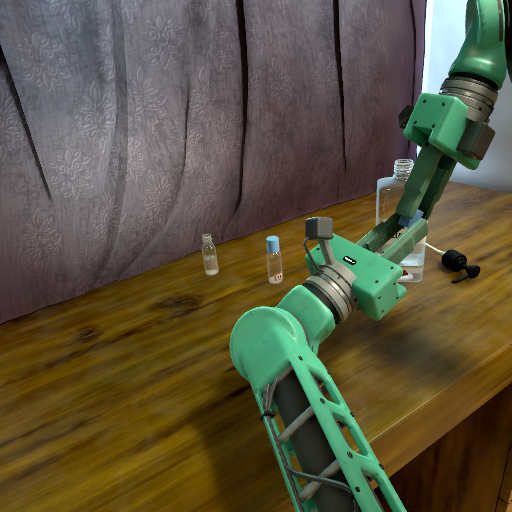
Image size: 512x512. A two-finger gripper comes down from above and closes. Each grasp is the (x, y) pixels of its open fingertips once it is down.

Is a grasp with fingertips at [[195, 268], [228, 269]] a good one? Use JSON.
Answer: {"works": true}

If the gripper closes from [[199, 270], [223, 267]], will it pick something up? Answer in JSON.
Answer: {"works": true}

